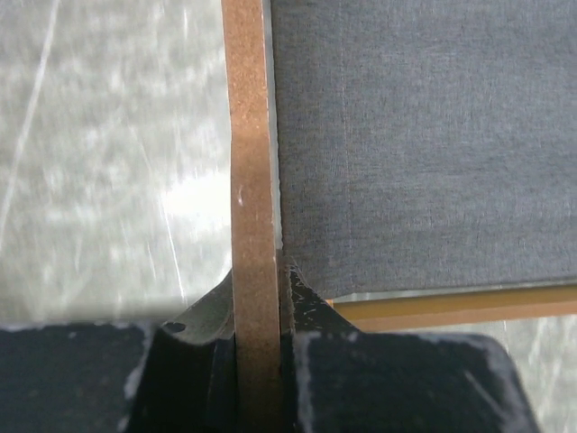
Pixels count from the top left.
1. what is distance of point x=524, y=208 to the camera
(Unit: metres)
0.287 m.
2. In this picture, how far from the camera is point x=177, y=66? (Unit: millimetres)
332 mm.
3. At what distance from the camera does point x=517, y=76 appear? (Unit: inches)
11.3 in.
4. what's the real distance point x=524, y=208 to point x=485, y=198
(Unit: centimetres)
3.5 cm.
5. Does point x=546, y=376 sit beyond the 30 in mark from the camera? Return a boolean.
False
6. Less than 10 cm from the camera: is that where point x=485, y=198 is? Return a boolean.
False
